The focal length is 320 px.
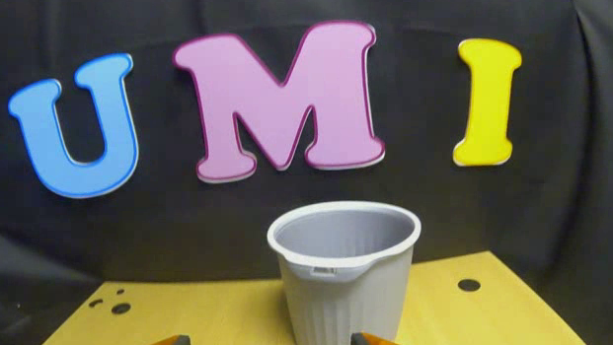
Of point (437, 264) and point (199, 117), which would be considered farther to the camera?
point (437, 264)

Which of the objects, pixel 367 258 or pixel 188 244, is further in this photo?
pixel 188 244

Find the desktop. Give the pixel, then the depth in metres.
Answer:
[241,336], 0.491 metres

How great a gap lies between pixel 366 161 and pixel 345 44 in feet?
0.755

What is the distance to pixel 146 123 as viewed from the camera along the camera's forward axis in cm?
49.3

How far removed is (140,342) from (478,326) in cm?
64.1

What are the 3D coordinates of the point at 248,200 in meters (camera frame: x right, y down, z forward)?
(-0.106, 0.058, 0.565)

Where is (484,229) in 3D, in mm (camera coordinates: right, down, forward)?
(422, 135, 647)

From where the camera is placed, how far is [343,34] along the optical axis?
1.537 ft

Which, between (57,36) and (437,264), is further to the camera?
(437,264)

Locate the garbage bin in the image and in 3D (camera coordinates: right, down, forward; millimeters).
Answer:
[343, 279], at (42, 129, 320)

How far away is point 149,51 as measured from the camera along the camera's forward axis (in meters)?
0.446

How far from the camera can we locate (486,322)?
454 millimetres

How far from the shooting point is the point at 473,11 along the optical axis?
46.3 cm

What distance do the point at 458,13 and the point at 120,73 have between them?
2.010ft

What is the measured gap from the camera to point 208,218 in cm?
57.1

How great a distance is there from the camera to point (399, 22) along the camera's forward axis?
1.536 ft

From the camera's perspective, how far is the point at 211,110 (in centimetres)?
49.4

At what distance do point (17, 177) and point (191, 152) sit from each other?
1.446ft
